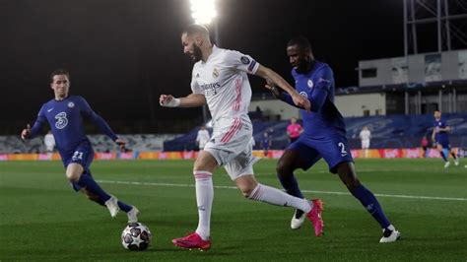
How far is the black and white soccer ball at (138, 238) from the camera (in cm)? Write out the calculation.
Opposite edges: (120, 236), (151, 236)
Physical size ~ 31.1 cm
Size in the image = 151 - 120 = 31 px
Focal length ~ 700 px
Distance = focal length * physical size / size in the image = 700 * 31.1 / 31 = 702.3 cm
